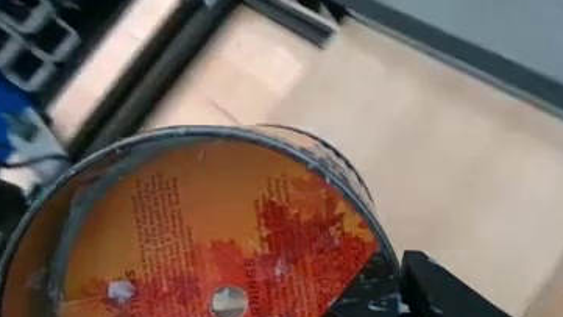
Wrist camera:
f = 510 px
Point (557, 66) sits 123.8 cm from the camera.
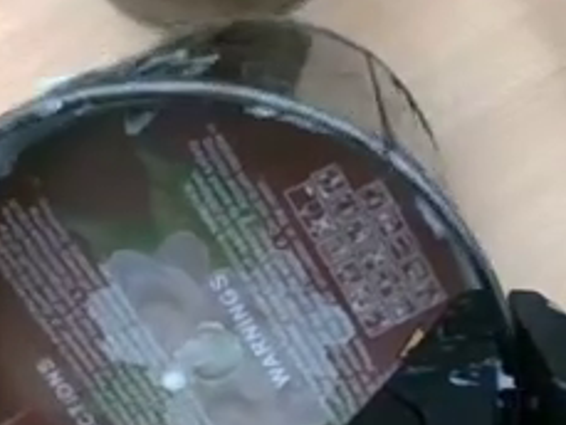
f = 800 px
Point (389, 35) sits 19.3 cm from the camera.
